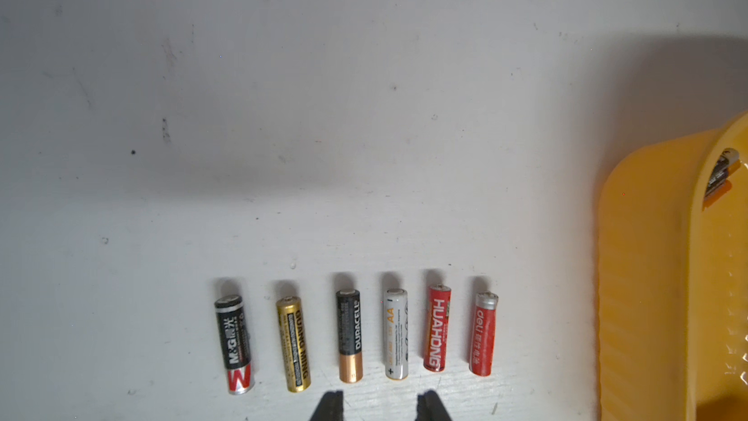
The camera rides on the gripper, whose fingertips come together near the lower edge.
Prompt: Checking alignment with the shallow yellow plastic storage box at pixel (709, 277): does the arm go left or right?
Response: right

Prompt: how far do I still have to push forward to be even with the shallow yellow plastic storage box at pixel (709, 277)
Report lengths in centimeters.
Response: 12.8 centimeters

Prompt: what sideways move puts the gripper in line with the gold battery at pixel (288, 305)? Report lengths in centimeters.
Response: 5.0 centimeters to the left

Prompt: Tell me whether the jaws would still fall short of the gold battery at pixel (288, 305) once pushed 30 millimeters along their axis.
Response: yep

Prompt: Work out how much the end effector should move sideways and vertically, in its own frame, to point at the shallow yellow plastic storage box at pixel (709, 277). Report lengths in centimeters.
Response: 24.8 centimeters to the right, 4.4 centimeters down

